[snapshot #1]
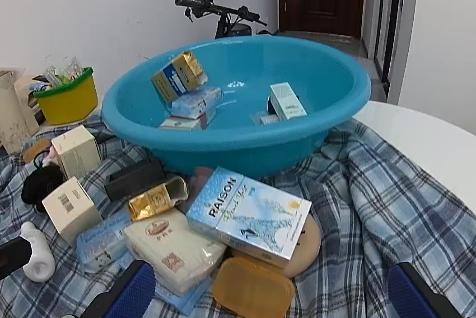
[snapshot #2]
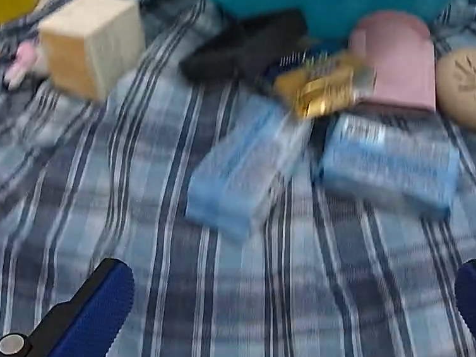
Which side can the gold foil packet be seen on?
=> right
